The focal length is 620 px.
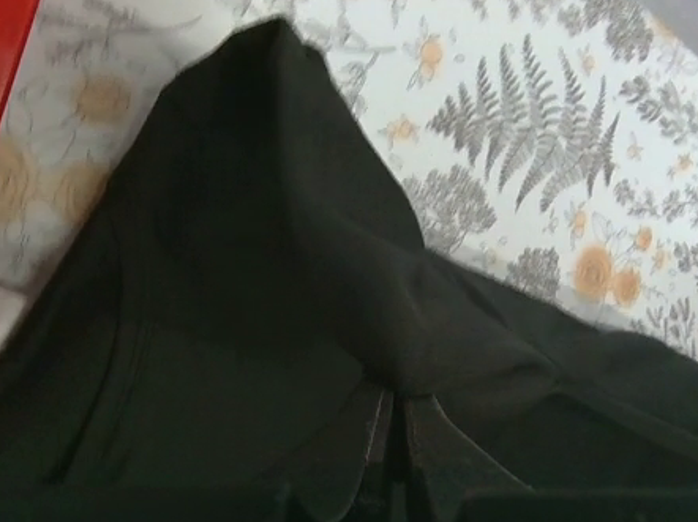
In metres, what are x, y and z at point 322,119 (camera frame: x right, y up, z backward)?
(-0.011, 0.064, -0.287)

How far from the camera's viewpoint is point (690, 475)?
42.7 centimetres

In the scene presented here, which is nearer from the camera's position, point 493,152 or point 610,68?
point 493,152

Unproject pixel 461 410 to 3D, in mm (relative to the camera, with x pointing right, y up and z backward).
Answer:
(66, -87, -351)

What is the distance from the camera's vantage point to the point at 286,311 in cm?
29.1

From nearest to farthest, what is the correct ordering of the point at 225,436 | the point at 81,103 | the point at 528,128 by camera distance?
the point at 81,103 < the point at 225,436 < the point at 528,128

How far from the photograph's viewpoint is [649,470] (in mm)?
416

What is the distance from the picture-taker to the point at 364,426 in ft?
0.33

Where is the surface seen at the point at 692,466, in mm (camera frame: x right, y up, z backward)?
(253, -151, -426)

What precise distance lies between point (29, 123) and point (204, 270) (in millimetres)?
87

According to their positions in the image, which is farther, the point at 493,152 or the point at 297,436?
the point at 493,152

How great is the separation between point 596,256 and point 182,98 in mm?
290

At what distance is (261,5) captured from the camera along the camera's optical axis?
290 millimetres

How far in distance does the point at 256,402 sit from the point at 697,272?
0.38m

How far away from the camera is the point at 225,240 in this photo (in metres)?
0.28

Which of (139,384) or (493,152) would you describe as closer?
(139,384)

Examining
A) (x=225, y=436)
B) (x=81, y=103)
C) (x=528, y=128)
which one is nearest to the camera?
(x=81, y=103)

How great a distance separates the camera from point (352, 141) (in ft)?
0.98

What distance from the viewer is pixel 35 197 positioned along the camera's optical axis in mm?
256

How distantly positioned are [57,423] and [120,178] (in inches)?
4.03

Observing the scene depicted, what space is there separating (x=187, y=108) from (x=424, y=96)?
5.06 inches

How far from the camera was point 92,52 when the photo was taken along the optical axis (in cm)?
26.0

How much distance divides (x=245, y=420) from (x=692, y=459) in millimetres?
334
